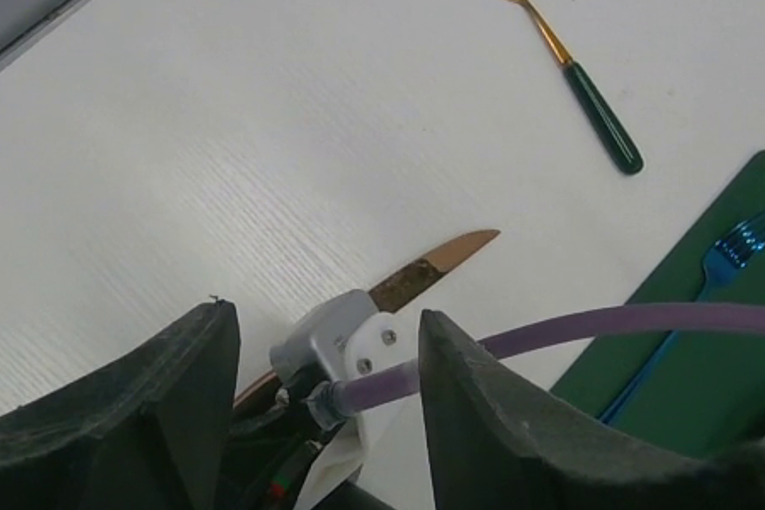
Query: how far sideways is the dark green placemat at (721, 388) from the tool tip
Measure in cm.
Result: right: 24.4 centimetres
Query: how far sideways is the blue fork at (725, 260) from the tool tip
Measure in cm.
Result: right: 24.8 centimetres
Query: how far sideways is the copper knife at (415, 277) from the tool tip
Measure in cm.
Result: right: 4.4 centimetres
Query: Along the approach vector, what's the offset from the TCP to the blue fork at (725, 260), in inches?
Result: roughly 7.2 inches
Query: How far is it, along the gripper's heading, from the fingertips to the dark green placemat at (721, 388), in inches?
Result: roughly 4.6 inches
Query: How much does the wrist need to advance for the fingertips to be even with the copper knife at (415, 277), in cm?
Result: roughly 15.2 centimetres
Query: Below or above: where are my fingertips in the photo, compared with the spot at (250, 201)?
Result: below
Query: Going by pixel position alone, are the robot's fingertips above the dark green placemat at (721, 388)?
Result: yes
